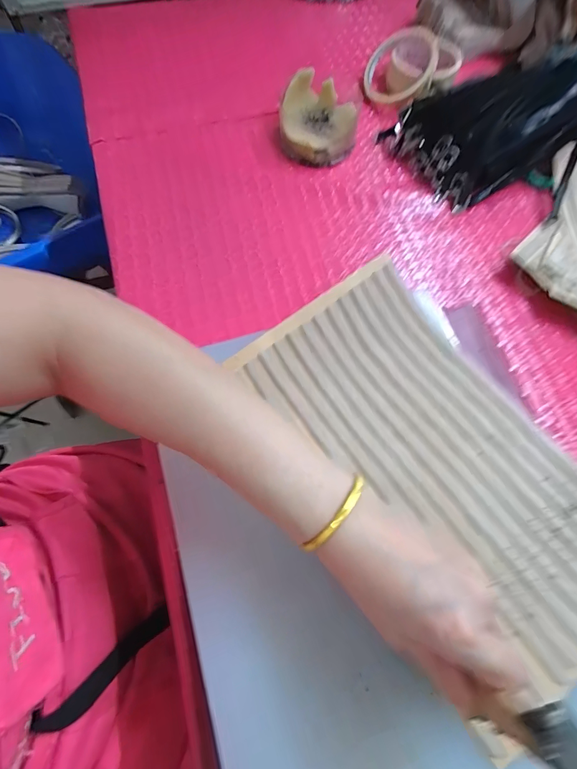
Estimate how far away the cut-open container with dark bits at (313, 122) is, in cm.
43.7
